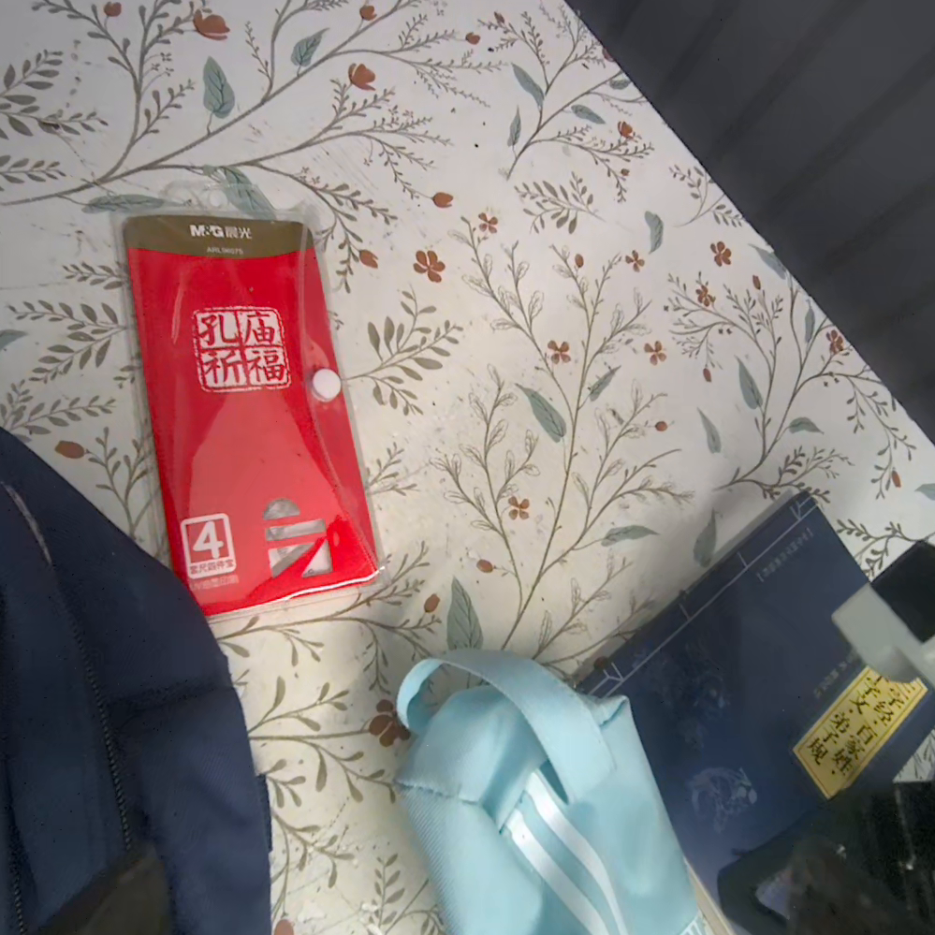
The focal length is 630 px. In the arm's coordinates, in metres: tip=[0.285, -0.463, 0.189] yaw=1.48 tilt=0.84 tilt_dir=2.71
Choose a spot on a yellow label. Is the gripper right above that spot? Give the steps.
Yellow label: at (874, 703)
Going straight down, the gripper lands at: (316, 793)
Error right in the image: about 0.286 m
Error up in the image: about 0.032 m
Image right, in the arm's axes = (cos(yaw), sin(yaw)) = (cos(1.48), sin(1.48)) = (0.091, 0.996)
Image up, in the arm's axes = (-sin(yaw), cos(yaw)) = (-0.996, 0.091)
Move = error right * image right + error up * image up = 0.286 * (0.091, 0.996) + 0.032 * (-0.996, 0.091) = (-0.006, 0.288) m
New position = tip + move = (0.285, -0.463) + (-0.006, 0.288) = (0.279, -0.175) m
Length of the move = sqrt((-0.006)^2 + 0.288^2) = 0.288 m
Lined up (within 0.02 m)? 0.288 >= 0.02, so no
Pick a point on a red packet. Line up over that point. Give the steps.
Red packet: at (262, 489)
Going straight down, the gripper lands at: (316, 793)
Error right in the image: about -0.031 m
Error up in the image: about 0.110 m
Image right, in the arm's axes = (cos(yaw), sin(yaw)) = (cos(1.48), sin(1.48)) = (0.091, 0.996)
Image up, in the arm's axes = (-sin(yaw), cos(yaw)) = (-0.996, 0.091)
Move = error right * image right + error up * image up = -0.031 * (0.091, 0.996) + 0.110 * (-0.996, 0.091) = (-0.112, -0.021) m
New position = tip + move = (0.285, -0.463) + (-0.112, -0.021) = (0.173, -0.484) m
Length of the move = sqrt((-0.112)^2 + (-0.021)^2) = 0.114 m
Already lined up (within 0.02 m)? 0.114 >= 0.02, so no
